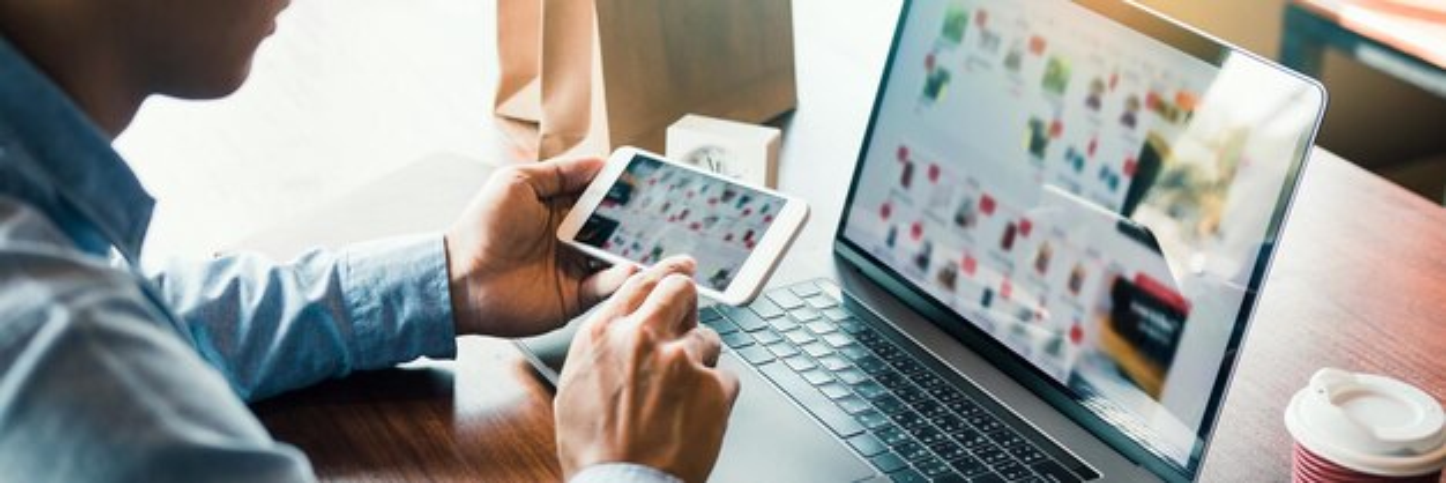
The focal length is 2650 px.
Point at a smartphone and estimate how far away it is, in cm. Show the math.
Location: (684, 223)
Edge pixels: (578, 199), (791, 243)
Size in the image = sqrt((791 - 578)^2 + (243 - 199)^2) = 217 px
Physical size ≈ 13.7 cm
Depth = focal length * physical size / size in the image = 2650 * 13.7 / 217 = 167.3 cm
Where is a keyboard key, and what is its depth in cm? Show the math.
Location: (811, 400)
Edge pixels: (763, 366), (858, 433)
Size in the image = sqrt((858 - 763)^2 + (433 - 366)^2) = 116 px
Physical size ≈ 7.0 cm
Depth = focal length * physical size / size in the image = 2650 * 7.0 / 116 = 159.9 cm
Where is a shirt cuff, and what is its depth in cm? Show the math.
Location: (398, 301)
Edge pixels: (391, 239), (405, 361)
Size in the image = sqrt((405 - 391)^2 + (361 - 239)^2) = 123 px
Physical size ≈ 7.7 cm
Depth = focal length * physical size / size in the image = 2650 * 7.7 / 123 = 165.9 cm
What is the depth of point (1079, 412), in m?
1.574
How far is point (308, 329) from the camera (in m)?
1.630
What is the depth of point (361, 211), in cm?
182.7
